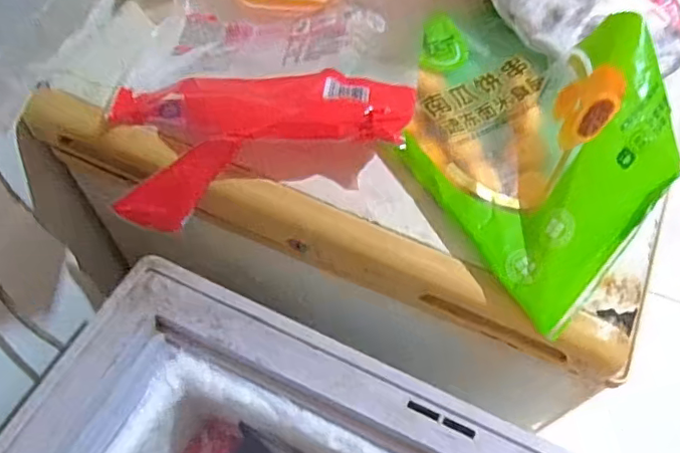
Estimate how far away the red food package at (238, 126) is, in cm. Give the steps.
Opposite edges: (110, 124), (416, 93)
True span ~ 25.3 cm
Span in the image = sqrt((416 - 110)**2 + (124 - 93)**2) = 308 px
Focal length ~ 570 px
Depth = focal length * true span / span in the image = 570 * 25.3 / 308 = 46.8 cm
